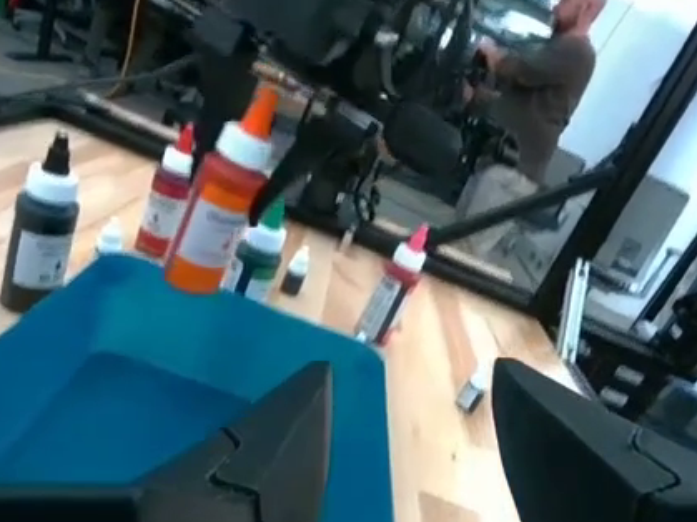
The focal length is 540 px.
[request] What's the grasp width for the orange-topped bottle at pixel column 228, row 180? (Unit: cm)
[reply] That'd be about 3.0 cm.
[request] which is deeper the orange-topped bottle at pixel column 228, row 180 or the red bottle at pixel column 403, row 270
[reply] The red bottle is further away.
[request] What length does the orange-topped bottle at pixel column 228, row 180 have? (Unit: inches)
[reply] 4.7 in, roughly.
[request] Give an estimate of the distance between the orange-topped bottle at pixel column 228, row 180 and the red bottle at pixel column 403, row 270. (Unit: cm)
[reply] That's roughly 24.1 cm.
